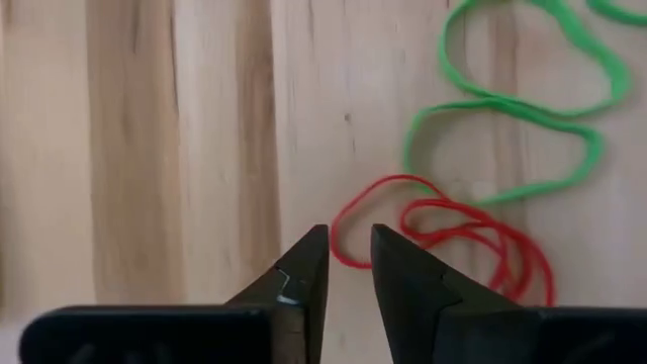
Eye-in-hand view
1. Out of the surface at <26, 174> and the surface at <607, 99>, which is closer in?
the surface at <607, 99>
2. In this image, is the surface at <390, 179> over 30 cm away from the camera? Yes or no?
no
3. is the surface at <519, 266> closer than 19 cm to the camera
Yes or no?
yes
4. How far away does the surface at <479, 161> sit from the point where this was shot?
13.2 cm
